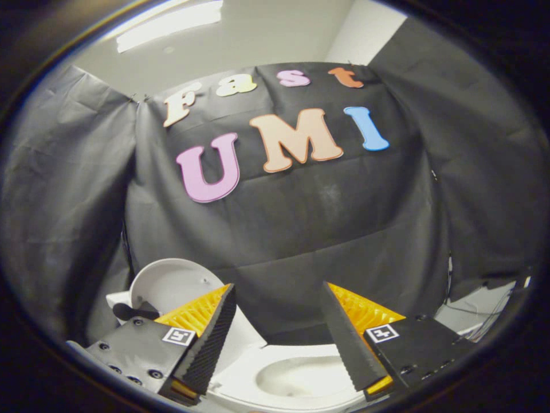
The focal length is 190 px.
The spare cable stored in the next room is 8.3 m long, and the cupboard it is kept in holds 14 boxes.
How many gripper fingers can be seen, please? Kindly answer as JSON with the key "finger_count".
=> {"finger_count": 2}
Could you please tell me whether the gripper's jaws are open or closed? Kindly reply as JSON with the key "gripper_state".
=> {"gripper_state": "open"}
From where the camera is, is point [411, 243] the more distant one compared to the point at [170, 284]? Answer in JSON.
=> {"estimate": true}
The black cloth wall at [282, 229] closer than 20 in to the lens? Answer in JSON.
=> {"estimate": false}
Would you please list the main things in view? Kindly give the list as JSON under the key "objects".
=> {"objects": ["black fabric backdrop", "colourful letters", "two gripper fingers", "white rounded fixture", "ceiling light"]}
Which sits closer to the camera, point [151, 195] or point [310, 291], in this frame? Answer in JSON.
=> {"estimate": "point [310, 291]"}
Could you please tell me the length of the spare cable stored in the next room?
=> It is 8.3 m.
